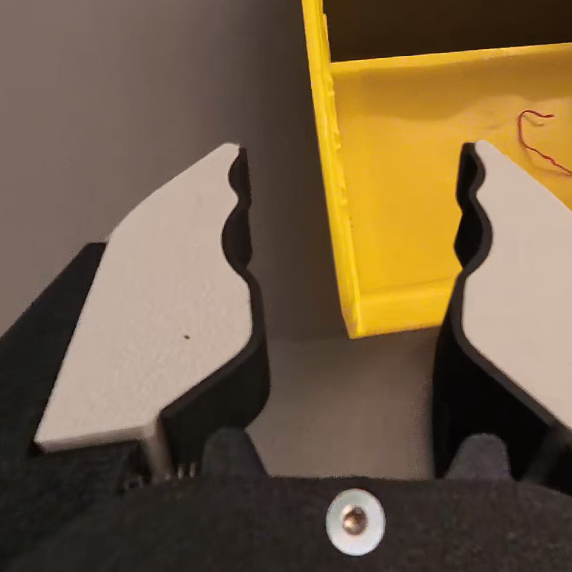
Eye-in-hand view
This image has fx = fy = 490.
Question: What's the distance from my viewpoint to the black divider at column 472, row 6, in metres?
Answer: Looks like 0.209 metres.

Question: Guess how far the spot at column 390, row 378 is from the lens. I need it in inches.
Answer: Roughly 10.3 inches from the viewpoint.

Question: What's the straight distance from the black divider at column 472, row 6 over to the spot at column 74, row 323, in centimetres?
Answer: Estimated: 22.8 centimetres.

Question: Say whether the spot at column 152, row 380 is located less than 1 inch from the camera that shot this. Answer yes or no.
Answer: no

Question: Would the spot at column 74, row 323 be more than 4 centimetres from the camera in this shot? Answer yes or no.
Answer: yes

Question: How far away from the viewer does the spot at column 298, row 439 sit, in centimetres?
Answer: It's about 26.5 centimetres away.

